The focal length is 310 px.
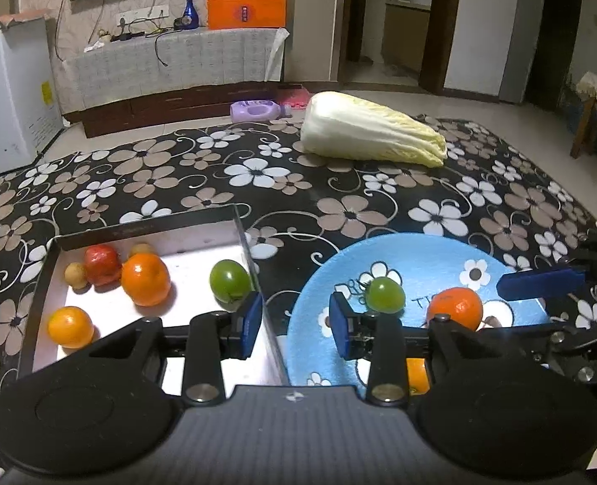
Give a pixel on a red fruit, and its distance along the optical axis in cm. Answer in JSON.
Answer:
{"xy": [103, 265], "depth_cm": 21.5}

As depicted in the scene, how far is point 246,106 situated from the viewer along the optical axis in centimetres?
150.7

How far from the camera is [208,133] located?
452 millimetres

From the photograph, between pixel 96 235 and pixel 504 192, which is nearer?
pixel 96 235

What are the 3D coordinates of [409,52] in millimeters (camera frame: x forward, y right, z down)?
(2559, 1118, -1874)

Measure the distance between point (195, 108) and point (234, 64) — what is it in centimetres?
32.1

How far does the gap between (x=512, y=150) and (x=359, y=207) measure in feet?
1.360

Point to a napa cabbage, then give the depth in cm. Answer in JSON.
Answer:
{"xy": [373, 132], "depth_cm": 35.9}

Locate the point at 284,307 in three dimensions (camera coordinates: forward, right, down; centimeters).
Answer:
(23.4, -1.1, 4.9)

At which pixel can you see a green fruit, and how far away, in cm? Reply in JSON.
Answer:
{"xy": [386, 295], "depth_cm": 21.3}

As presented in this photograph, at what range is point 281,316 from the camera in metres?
0.227

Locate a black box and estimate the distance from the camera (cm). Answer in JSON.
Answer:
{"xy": [145, 224], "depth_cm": 23.6}

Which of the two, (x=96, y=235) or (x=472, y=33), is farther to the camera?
(x=472, y=33)

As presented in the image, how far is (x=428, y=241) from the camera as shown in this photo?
24.7 centimetres

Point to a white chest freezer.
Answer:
(3, 102)

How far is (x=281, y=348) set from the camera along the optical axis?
20.3 centimetres

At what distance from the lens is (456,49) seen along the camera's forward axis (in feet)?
6.605

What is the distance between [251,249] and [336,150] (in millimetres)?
182

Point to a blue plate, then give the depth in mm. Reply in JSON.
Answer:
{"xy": [423, 257], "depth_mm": 248}

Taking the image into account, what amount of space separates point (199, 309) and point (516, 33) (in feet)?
11.333

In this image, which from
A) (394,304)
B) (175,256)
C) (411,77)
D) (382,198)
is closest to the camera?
(394,304)

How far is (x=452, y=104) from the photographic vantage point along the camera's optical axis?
7.175 feet

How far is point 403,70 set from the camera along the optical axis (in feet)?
9.064
